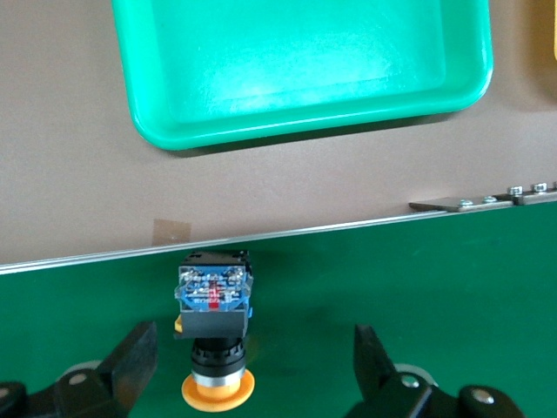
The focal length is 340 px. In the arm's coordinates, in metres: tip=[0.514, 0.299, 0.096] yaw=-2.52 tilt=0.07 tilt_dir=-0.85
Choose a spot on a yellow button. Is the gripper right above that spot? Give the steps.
Yellow button: pixel (214, 327)
Going straight down, the gripper lands at: (262, 310)
Offset right in the image ≈ -0.019 m
Offset up in the image ≈ 0.008 m (as if seen from straight overhead; perspective puts the point's pixel below the landing spot)
Image right, in the arm's axes = (cos(yaw), sin(yaw)) = (cos(-2.52), sin(-2.52)) = (-0.813, -0.582)
Image up, in the arm's axes = (-sin(yaw), cos(yaw)) = (0.582, -0.813)
Move = offset right * image right + offset up * image up = -0.019 * (-0.813, -0.582) + 0.008 * (0.582, -0.813) = (0.020, 0.005) m
Target = tip + move = (0.514, 0.299) + (0.020, 0.005) = (0.534, 0.304) m
Distance to move = sqrt(0.020^2 + 0.005^2) = 0.021 m
Lined up (within 0.02 m)? 0.021 >= 0.02, so no
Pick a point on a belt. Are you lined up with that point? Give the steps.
Belt: pixel (419, 286)
Going straight down, the gripper lands at: (262, 310)
Offset right in the image ≈ 0.093 m
Offset up in the image ≈ 0.012 m
Image right, in the arm's axes = (cos(yaw), sin(yaw)) = (cos(-2.52), sin(-2.52)) = (-0.813, -0.582)
Image up, in the arm's axes = (-sin(yaw), cos(yaw)) = (0.582, -0.813)
Move = offset right * image right + offset up * image up = 0.093 * (-0.813, -0.582) + 0.012 * (0.582, -0.813) = (-0.069, -0.064) m
Target = tip + move = (0.514, 0.299) + (-0.069, -0.064) = (0.445, 0.235) m
Distance to move = sqrt((-0.069)^2 + (-0.064)^2) = 0.094 m
Lined up (within 0.02 m)? 0.094 >= 0.02, so no
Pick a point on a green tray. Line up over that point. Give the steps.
Green tray: pixel (305, 70)
Going straight down, the gripper lands at: (262, 310)
Offset right in the image ≈ 0.031 m
Offset up in the image ≈ 0.161 m
Image right, in the arm's axes = (cos(yaw), sin(yaw)) = (cos(-2.52), sin(-2.52)) = (-0.813, -0.582)
Image up, in the arm's axes = (-sin(yaw), cos(yaw)) = (0.582, -0.813)
Move = offset right * image right + offset up * image up = 0.031 * (-0.813, -0.582) + 0.161 * (0.582, -0.813) = (0.068, -0.149) m
Target = tip + move = (0.514, 0.299) + (0.068, -0.149) = (0.582, 0.150) m
Distance to move = sqrt(0.068^2 + (-0.149)^2) = 0.164 m
Lined up before the move (within 0.02 m)? 0.164 >= 0.02, so no
